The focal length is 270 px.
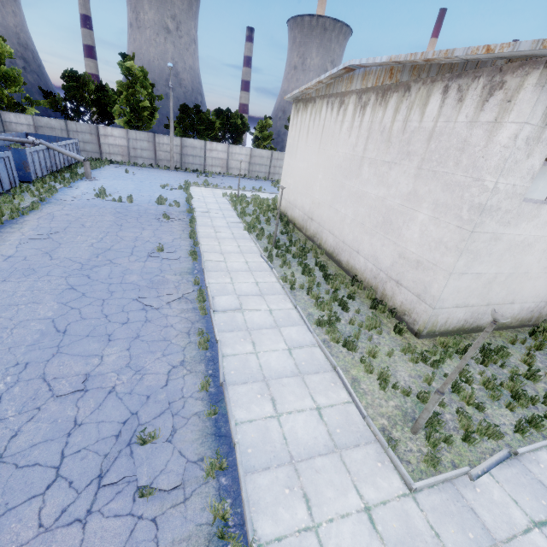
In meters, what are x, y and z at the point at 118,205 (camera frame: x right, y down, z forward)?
(-10.17, -4.46, 17.94)

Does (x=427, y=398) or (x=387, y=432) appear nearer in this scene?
(x=387, y=432)

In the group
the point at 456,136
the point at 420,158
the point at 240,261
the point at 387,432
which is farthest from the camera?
the point at 240,261

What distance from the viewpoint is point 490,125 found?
287 inches

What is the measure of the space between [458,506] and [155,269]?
11171 mm

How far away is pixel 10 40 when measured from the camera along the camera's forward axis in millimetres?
76625

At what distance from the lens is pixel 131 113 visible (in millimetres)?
30531

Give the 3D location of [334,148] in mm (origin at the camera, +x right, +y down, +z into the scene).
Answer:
(3245, -6649, 14523)

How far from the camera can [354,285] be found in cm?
1253

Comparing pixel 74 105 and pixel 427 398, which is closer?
pixel 427 398

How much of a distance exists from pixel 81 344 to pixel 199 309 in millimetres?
3316

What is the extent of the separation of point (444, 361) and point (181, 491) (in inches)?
317

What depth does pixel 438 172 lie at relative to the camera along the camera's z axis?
8.73m

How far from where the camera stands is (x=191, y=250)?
12.6 meters

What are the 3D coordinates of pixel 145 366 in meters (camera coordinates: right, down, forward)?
(-3.18, 2.31, 6.80)

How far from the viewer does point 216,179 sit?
32.0 metres

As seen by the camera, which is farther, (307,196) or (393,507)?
(307,196)

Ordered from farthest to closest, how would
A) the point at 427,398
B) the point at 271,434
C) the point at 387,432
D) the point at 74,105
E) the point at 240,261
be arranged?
the point at 74,105
the point at 240,261
the point at 427,398
the point at 387,432
the point at 271,434

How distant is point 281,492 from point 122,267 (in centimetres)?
957

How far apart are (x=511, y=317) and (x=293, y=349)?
358 inches

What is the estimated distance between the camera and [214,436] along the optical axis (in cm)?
552

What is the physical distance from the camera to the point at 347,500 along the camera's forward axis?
4.86 m

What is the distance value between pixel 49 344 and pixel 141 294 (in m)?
2.91
